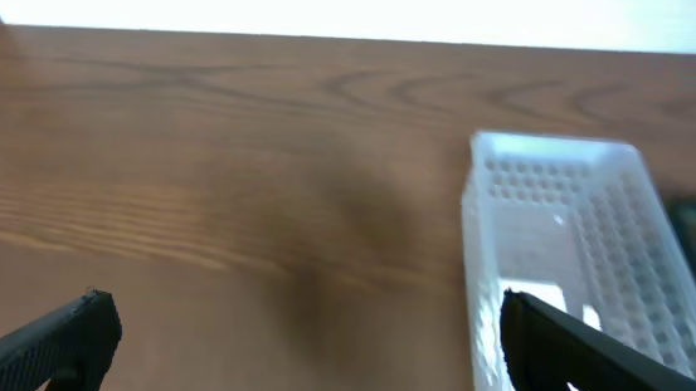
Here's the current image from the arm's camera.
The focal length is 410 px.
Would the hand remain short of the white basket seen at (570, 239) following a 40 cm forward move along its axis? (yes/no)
no
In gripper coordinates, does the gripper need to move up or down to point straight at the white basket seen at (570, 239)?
down
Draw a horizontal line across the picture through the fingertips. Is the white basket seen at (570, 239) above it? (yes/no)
yes
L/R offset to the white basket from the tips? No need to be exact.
25 cm right
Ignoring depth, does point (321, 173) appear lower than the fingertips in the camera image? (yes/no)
no
